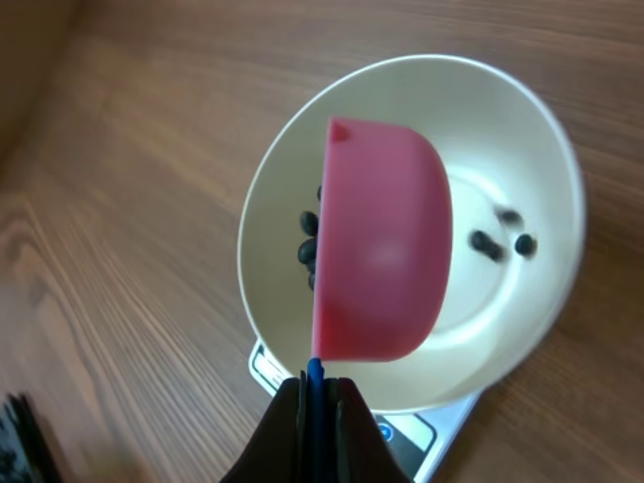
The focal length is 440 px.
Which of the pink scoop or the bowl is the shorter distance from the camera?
the pink scoop
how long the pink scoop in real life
2.0 in
